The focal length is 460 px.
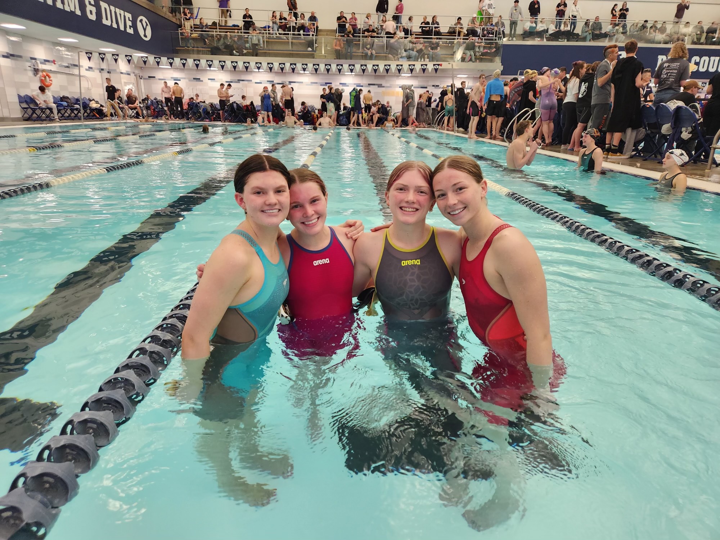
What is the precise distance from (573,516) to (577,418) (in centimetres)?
52

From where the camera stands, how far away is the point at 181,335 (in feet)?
7.22

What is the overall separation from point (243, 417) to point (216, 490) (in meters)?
0.34

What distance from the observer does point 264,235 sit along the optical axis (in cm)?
211

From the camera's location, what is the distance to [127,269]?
354 cm

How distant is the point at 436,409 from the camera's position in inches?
72.9

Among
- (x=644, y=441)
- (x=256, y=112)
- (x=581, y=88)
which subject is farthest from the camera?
(x=256, y=112)

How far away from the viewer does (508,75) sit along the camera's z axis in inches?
936

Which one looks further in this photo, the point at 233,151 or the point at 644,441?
the point at 233,151

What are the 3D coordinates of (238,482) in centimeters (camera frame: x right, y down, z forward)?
(-40, 70, 153)

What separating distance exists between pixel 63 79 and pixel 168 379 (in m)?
24.0

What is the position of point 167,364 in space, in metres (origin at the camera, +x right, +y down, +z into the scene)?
(-0.93, 0.45, 2.23)

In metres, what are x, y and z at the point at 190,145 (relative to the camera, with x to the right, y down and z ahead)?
(-4.39, -3.23, 12.08)

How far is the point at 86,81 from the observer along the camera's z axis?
71.8ft

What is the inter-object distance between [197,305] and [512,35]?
25.9m

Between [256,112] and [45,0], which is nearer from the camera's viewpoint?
[45,0]

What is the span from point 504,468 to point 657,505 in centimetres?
47

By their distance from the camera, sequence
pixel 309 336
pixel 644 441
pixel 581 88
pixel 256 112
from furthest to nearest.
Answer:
pixel 256 112 > pixel 581 88 > pixel 309 336 > pixel 644 441

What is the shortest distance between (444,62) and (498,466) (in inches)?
1031

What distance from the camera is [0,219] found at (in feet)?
15.1

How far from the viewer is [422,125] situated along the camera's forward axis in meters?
24.3

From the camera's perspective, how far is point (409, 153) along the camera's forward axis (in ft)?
37.7

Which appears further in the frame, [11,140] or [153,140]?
[153,140]
